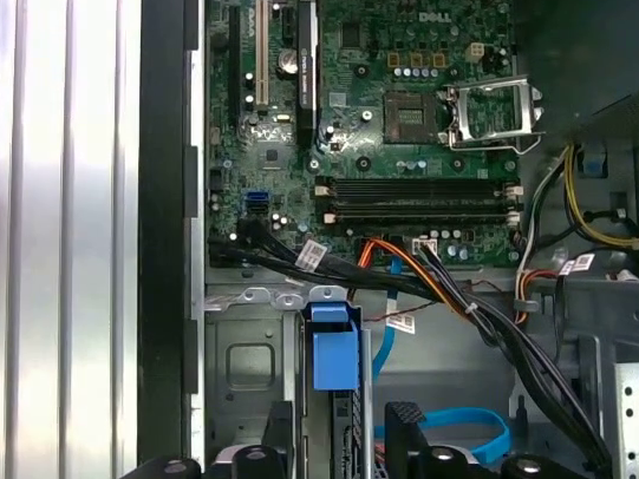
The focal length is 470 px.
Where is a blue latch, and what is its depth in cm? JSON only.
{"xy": [336, 348], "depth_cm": 21.6}
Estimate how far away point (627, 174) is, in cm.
38.9
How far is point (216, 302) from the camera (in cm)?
21.9
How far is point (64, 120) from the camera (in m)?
0.37
